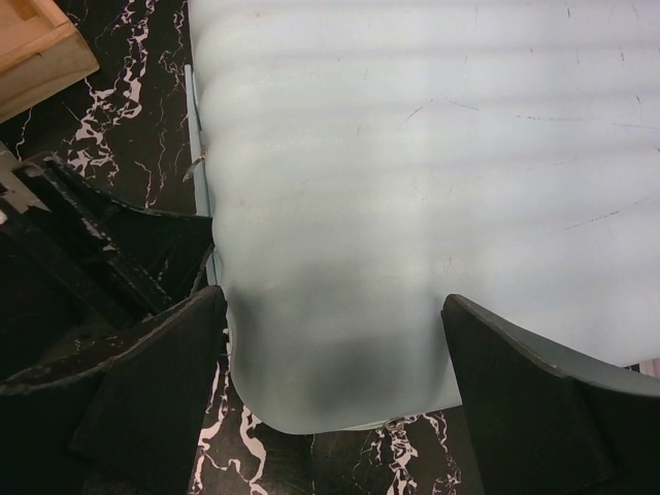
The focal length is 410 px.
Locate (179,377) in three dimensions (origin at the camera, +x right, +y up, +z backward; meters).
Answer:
(-0.042, -0.034, -0.109)

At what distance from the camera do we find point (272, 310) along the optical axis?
149 millimetres

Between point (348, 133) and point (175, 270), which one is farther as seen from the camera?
point (175, 270)

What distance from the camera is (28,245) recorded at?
0.533 ft

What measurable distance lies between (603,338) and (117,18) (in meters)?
0.57

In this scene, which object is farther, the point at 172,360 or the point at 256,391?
the point at 256,391

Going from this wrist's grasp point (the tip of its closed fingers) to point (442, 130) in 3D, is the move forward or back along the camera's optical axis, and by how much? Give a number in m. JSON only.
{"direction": "forward", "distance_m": 0.030}

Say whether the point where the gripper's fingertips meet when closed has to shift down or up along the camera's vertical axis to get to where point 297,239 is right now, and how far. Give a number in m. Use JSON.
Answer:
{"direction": "up", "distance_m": 0.024}

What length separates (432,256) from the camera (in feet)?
0.53

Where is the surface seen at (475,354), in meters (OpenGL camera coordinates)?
(0.040, -0.029, -0.114)

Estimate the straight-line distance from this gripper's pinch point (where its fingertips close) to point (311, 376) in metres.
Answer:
0.03

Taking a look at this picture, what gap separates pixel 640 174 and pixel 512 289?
0.309 feet

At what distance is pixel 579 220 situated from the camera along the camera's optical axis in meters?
0.18

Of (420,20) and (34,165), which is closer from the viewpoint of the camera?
(34,165)

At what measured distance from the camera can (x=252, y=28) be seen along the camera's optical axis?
18.2 cm

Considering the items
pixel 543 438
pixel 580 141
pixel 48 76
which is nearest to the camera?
pixel 543 438

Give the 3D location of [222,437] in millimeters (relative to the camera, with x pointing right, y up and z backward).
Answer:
(-99, -164, -354)

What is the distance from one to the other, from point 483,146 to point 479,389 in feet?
0.37

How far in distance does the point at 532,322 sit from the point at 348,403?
0.266 ft

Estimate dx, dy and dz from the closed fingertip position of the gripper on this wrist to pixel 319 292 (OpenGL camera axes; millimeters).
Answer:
(-4, 4, -2)

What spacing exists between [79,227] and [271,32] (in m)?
0.12

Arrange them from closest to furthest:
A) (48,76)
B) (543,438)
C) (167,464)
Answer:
(543,438), (167,464), (48,76)

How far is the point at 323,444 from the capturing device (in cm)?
36.3

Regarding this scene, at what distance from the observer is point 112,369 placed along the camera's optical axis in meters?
0.08

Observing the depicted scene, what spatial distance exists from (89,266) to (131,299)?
26 mm

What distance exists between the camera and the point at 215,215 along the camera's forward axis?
165 millimetres

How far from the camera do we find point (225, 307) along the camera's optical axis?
0.15 metres
